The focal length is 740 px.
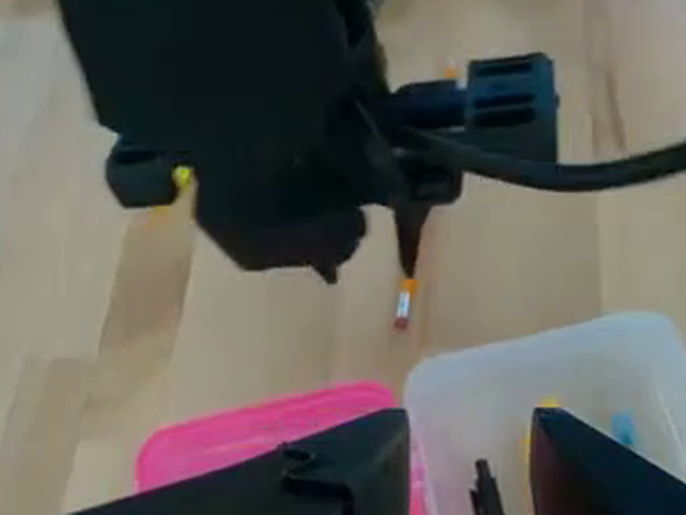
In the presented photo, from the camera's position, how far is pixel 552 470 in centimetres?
8.9

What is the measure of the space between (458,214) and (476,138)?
15.6cm

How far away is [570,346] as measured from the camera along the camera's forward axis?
14.56 inches

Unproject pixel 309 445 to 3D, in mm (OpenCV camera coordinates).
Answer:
(-4, 23, 89)

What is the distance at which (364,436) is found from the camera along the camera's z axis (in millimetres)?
93

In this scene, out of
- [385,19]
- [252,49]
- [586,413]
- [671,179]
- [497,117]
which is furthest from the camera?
[385,19]

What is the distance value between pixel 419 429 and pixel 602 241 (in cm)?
14.6

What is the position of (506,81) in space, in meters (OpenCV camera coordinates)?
(0.063, -0.067, 0.285)

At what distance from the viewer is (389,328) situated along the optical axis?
40.3 cm

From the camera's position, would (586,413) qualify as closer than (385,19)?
Yes

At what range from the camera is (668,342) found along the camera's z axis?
0.355 m

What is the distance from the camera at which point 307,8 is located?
17.8cm

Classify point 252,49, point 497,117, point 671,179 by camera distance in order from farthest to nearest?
point 671,179 → point 497,117 → point 252,49

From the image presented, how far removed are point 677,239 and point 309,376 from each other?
213mm

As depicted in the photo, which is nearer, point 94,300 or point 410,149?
point 410,149

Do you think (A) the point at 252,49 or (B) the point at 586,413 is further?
(B) the point at 586,413

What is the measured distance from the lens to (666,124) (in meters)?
0.429

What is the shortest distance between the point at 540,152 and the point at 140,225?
28.3 cm

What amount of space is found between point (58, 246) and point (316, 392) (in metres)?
0.212

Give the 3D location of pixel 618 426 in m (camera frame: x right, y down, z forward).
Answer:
(0.133, 0.082, 0.345)

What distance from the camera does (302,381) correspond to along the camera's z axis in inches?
15.68

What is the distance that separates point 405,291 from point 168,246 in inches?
5.98

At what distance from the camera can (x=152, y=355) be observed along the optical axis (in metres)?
0.425
